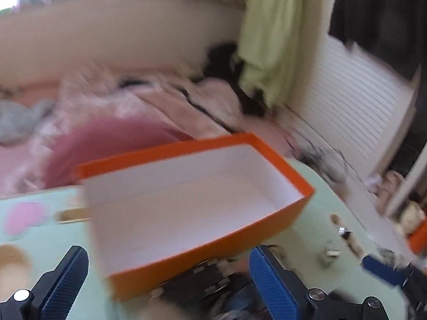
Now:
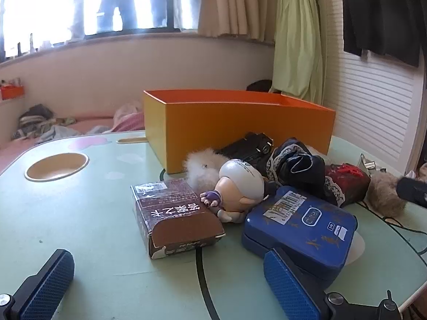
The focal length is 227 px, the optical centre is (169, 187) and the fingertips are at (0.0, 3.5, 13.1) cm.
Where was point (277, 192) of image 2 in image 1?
out of view
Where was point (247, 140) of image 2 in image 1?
[197, 275]
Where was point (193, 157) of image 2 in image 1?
out of view
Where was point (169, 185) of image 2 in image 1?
out of view
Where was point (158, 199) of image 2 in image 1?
out of view
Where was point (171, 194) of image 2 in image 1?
out of view
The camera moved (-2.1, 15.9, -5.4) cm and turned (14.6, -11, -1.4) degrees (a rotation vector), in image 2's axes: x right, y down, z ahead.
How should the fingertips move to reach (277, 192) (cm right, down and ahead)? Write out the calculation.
Same point in image 1: out of view, so can't triangulate
Estimated depth ≈ 13.9 cm
Right of the camera ≈ 7.2 cm
Down from the camera ≈ 0.3 cm
From the fingertips = (right, down, depth) - fingertips = (7.2, 0.3, 13.9) - (0.0, 3.5, 13.1) = (7.2, -3.2, 0.8) cm
Is that point where the fingertips would close? no
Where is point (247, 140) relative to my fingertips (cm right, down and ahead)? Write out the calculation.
Same point in image 1: (197, 275)
Lens distortion: small
Without the rotation = (197, 275) rotated by (-14.6, 11, 1.4) degrees = (248, 359)
Disparity in y = 359 - 140 = 219 px
Pixels from centre = 359 - 187 = 172 px
Depth = (focal length × move down - pixels from centre × move ahead) / disparity = (227 × 15.9 - 172 × (-5.4)) / 219 = (3609.3 - (-928.8)) / 219 = 4538.1 / 219 = 20.7 cm
Right of the camera ≈ 7.5 cm
Down from the camera ≈ -4.5 cm
From the fingertips = (right, down, depth) - fingertips = (7.5, -4.5, 20.7) - (0.0, 3.5, 13.1) = (7.5, -8.0, 7.6) cm
Is that point where the fingertips would close? no
